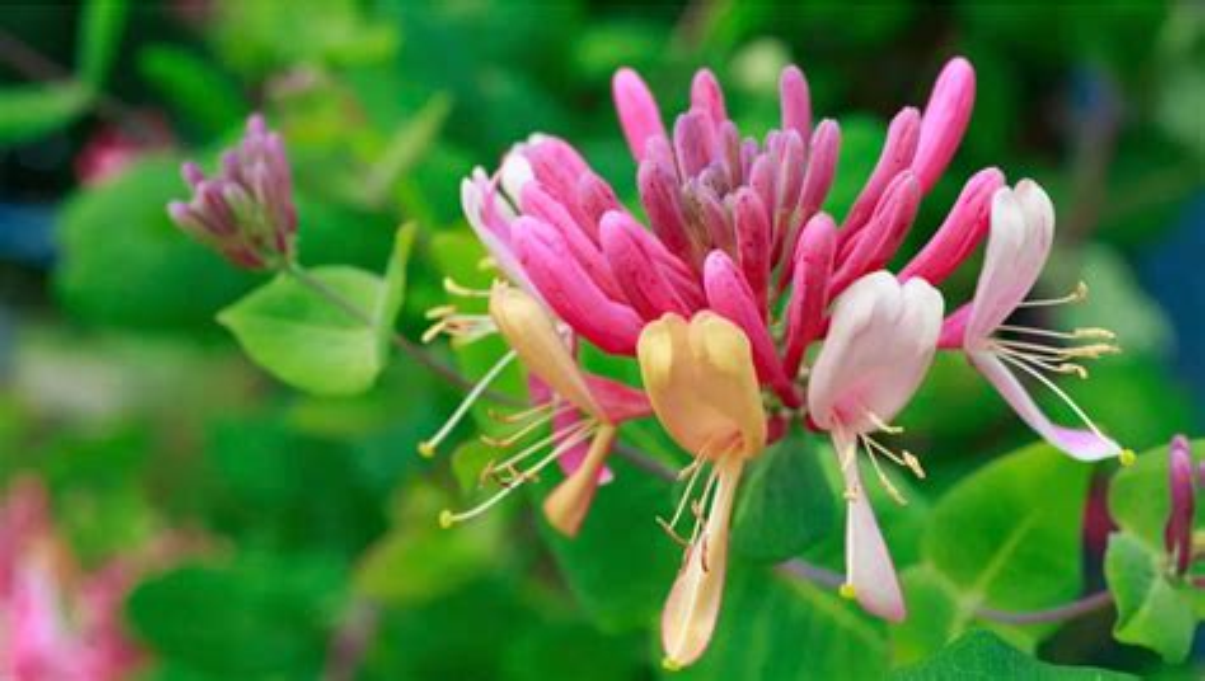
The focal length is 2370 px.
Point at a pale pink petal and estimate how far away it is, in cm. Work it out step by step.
Location: (868, 550)
Edges: (840, 438), (885, 618)
Apparent span = √((885 - 840)² + (618 - 438)²) = 186 px
Physical span ≈ 1.6 cm
Depth = focal length × physical span / apparent span = 2370 × 1.6 / 186 = 20.4 cm
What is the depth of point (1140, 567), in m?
0.221
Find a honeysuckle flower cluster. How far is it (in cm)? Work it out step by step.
Location: (753, 313)
Edges: (433, 334), (1079, 293)
Apparent span = √((1079 - 433)² + (334 - 293)²) = 647 px
Physical span ≈ 5.7 cm
Depth = focal length × physical span / apparent span = 2370 × 5.7 / 647 = 20.9 cm
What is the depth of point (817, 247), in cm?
20.1
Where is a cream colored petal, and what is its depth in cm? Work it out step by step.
Location: (700, 578)
Edges: (674, 667), (735, 458)
Apparent span = √((735 - 674)² + (667 - 458)²) = 218 px
Physical span ≈ 1.9 cm
Depth = focal length × physical span / apparent span = 2370 × 1.9 / 218 = 20.7 cm
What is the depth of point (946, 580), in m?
0.238
